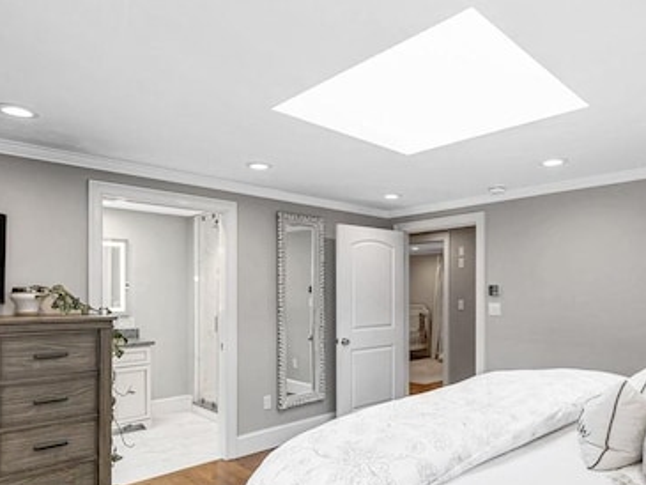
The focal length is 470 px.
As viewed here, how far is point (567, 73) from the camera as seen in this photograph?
201 centimetres

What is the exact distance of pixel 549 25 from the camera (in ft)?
5.48

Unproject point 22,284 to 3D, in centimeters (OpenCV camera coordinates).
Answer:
(-186, 28, 312)

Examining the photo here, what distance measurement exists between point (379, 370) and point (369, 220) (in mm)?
1633

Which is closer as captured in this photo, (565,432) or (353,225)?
(565,432)

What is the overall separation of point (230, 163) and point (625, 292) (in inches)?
123

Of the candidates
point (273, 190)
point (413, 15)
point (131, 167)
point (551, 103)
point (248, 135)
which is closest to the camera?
point (413, 15)

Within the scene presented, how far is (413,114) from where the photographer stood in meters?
3.05

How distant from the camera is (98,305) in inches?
133

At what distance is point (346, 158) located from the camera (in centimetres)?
336

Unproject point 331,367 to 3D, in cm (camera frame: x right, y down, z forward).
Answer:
(11, 128, 473)

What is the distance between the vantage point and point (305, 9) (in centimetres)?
165

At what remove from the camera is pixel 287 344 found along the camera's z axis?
4417 mm

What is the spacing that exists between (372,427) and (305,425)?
3136 mm

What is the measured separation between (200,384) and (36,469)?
294cm

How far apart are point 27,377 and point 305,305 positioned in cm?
242

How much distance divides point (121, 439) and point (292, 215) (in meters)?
2.65

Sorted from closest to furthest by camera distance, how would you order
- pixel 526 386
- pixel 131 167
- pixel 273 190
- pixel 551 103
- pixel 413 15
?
1. pixel 413 15
2. pixel 526 386
3. pixel 551 103
4. pixel 131 167
5. pixel 273 190

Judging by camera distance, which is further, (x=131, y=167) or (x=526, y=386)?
(x=131, y=167)

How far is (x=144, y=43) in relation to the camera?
193 centimetres

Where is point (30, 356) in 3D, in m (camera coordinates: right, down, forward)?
(-1.54, 0.62, 2.62)

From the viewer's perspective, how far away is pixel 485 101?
279 cm

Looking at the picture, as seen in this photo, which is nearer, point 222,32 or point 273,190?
point 222,32
